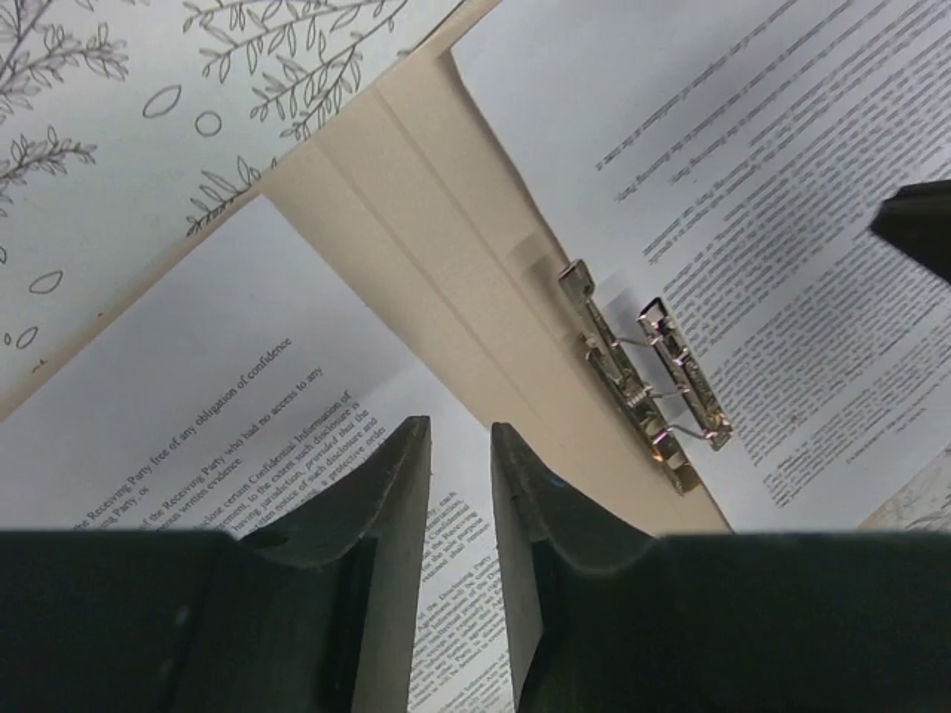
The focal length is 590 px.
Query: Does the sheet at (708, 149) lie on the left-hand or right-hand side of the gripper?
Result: Right.
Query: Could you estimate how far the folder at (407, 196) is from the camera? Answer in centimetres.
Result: Approximately 17.0 cm.
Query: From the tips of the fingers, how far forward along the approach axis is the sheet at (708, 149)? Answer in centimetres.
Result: Approximately 9.9 cm.
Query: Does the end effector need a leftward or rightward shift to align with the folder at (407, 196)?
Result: Left.
